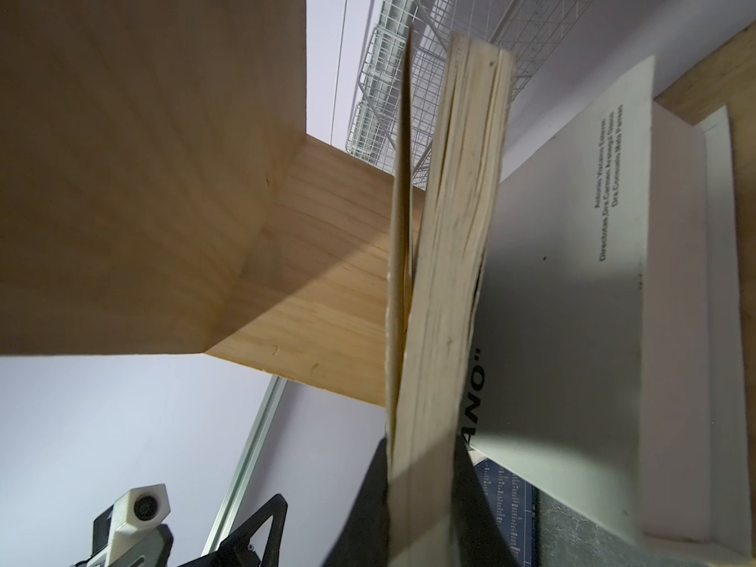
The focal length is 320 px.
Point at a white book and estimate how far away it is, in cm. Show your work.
Position in the image: (572, 294)
Endpoints: (588, 106), (609, 531)
Span in the image = sqrt((609 - 588)**2 + (531 - 106)**2) = 426 px
True span ~ 15.3 cm
Distance = focal length * true span / span in the image = 320 * 15.3 / 426 = 11.5 cm
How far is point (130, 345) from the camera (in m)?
0.139
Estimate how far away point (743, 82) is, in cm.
13.5
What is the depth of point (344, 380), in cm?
26.9
